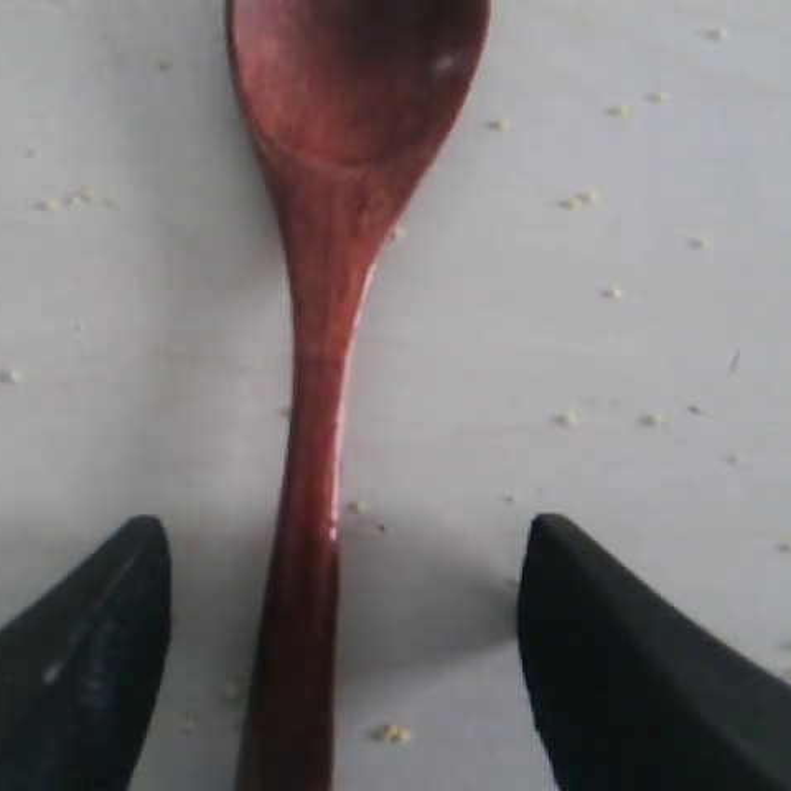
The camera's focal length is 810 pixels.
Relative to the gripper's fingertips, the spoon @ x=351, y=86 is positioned 0.1 centimetres to the right, 6.8 centimetres up and 2.6 centimetres forward.
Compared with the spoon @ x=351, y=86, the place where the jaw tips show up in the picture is lower.
